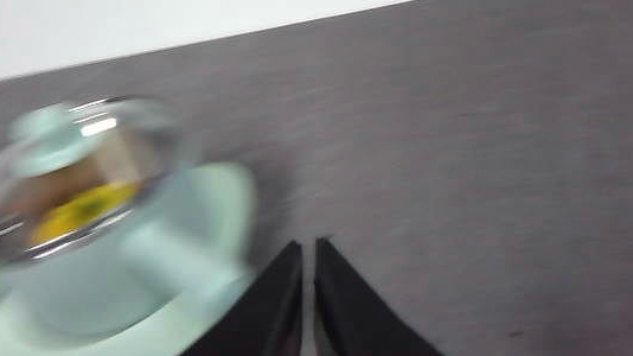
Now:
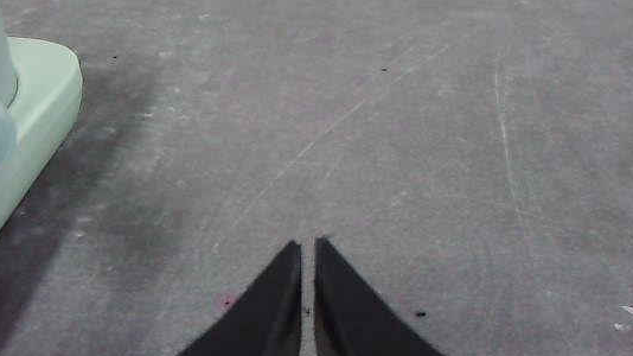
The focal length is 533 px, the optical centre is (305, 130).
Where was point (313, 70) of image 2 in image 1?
[409, 132]
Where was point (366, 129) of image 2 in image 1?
[460, 185]
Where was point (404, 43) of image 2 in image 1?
[483, 88]
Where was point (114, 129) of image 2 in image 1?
[271, 215]
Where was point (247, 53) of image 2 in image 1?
[353, 125]
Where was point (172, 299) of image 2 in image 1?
hidden
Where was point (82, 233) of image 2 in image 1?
hidden
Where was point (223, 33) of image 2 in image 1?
[331, 108]
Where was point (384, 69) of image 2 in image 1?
[468, 120]
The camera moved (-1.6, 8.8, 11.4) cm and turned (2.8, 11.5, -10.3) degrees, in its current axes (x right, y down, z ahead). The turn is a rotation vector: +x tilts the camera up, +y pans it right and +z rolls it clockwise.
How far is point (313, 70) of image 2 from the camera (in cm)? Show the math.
Match in image 1: (409, 132)
Lens distortion: small
With the camera's turn undone = (409, 132) rotated by (-2.8, -11.5, 10.3) degrees = (297, 167)
Shift in y = 167 − 70 = 97 px
Pixels from centre = 167 − 130 = 37 px
Depth = (focal length × move down − pixels from centre × move ahead) / shift = (533 × 8.8 − 37 × 11.4) / 97 = (4690.4 − 421.8) / 97 = 4268.6 / 97 = 44.0 cm
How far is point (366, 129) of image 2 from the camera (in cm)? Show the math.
Match in image 1: (460, 185)
Lens distortion: small
With the camera's turn undone = (460, 185) rotated by (-2.8, -11.5, 10.3) degrees = (336, 226)
Shift in y = 226 − 129 = 97 px
Pixels from centre = 226 − 130 = 96 px
Depth = (focal length × move down − pixels from centre × move ahead) / shift = (533 × 8.8 − 96 × 11.4) / 97 = (4690.4 − 1094.4) / 97 = 3596 / 97 = 37.1 cm
